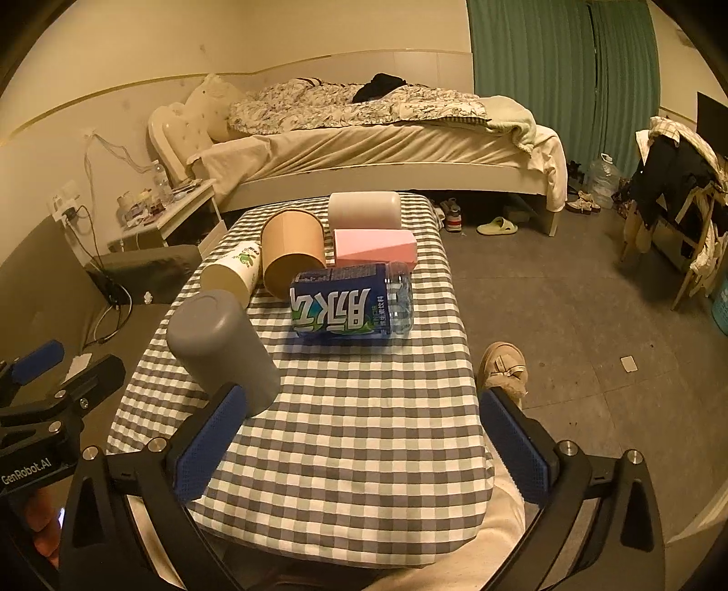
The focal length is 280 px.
Operator: Asked to hand over the left-hand one of the two as seen in the picture, which would you give, the white paper cup at (236, 273) or the blue bottle at (360, 300)? Return JSON.
Robot: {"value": "the white paper cup"}
Operator: Which way would you flick the white paper cup at (236, 273), left or right from the camera's view, to shrink its gap to the blue bottle at (360, 300)? Return JSON.
Robot: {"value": "right"}
